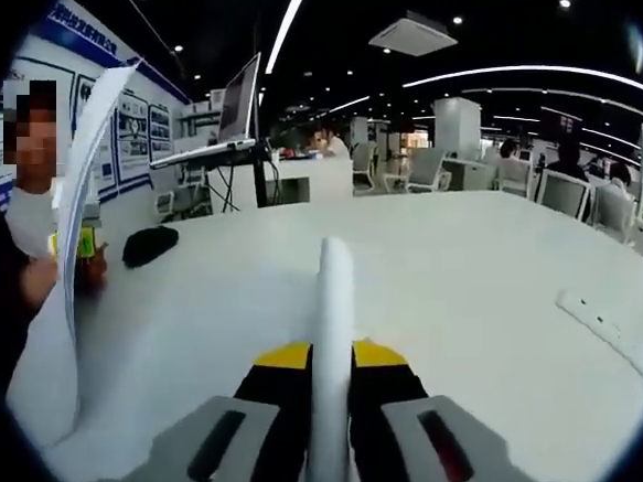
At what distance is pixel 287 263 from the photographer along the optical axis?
10.33 inches

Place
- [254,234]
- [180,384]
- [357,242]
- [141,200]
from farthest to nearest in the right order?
[141,200], [254,234], [357,242], [180,384]

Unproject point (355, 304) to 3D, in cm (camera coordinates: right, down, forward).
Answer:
(2.8, 5.4, 18.8)

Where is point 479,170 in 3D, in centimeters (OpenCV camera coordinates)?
(218.0, -98.2, 257.1)

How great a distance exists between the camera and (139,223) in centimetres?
217.9

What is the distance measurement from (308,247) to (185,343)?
19.2cm

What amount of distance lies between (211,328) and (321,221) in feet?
0.883

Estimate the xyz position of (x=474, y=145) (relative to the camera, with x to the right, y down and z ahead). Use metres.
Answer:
(4.092, -2.584, 4.844)

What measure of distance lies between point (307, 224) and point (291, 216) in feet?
0.181

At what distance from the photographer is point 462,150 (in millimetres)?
4817

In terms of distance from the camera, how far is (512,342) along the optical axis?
0.118 meters

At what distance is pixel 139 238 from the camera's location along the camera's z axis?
271mm

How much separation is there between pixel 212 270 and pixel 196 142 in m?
4.527

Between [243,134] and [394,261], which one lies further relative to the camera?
[243,134]

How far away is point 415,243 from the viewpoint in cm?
29.5

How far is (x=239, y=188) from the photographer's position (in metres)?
1.651

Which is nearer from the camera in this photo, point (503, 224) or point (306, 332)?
point (306, 332)

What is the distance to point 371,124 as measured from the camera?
521.2cm

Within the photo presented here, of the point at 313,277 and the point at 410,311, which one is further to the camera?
the point at 313,277

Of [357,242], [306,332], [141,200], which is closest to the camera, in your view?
[306,332]

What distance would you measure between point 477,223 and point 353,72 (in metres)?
5.111

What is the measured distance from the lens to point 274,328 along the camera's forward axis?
0.544 feet

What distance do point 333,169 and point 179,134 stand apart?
384.2 centimetres
